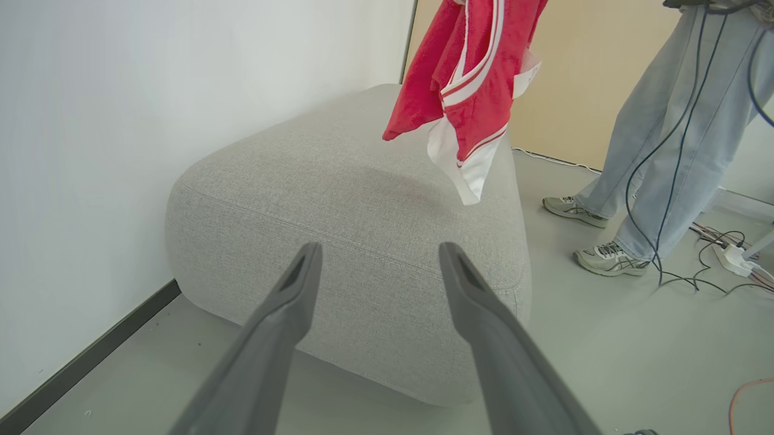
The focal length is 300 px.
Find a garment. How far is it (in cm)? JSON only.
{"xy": [474, 67], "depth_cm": 26.2}
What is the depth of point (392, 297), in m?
0.345
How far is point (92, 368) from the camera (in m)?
0.448
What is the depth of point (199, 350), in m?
0.511
